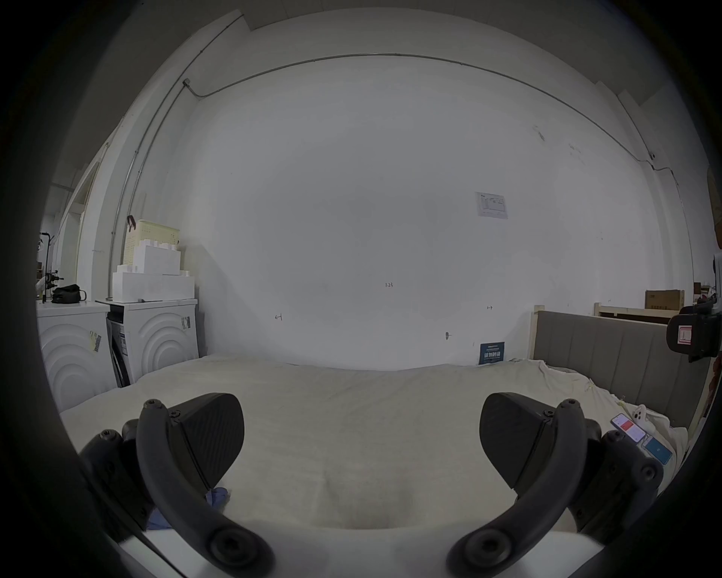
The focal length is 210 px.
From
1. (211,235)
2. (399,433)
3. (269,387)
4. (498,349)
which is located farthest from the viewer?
(211,235)

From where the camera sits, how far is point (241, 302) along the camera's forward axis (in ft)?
4.024

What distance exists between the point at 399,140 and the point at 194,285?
1754mm

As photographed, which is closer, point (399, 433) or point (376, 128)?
point (399, 433)

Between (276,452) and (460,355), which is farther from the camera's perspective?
(460,355)

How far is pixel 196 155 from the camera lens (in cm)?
129.6

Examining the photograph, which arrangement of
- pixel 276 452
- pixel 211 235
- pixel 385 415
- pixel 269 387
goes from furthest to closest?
pixel 211 235 > pixel 269 387 > pixel 385 415 > pixel 276 452

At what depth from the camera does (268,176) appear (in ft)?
4.027

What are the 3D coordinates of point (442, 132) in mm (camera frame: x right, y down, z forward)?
(553, -1082, 1137)

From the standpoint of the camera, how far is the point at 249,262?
1227 mm

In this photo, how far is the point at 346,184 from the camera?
3.895ft

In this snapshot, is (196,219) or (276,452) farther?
(196,219)

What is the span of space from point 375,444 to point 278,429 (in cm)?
28.8

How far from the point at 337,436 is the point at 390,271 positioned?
0.862m

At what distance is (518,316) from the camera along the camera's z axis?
1.093 m

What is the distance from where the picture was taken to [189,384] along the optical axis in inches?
25.72

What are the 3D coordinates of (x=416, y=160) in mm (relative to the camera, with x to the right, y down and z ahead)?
(345, -812, 1155)

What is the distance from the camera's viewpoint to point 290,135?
4.005 feet

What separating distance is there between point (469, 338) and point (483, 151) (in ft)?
4.117

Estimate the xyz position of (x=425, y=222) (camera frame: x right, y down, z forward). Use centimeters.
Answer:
(36.7, -38.3, 115.1)

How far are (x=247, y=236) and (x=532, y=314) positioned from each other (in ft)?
6.228

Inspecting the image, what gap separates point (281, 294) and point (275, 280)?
0.305ft

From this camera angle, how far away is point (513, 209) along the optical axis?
3.615ft
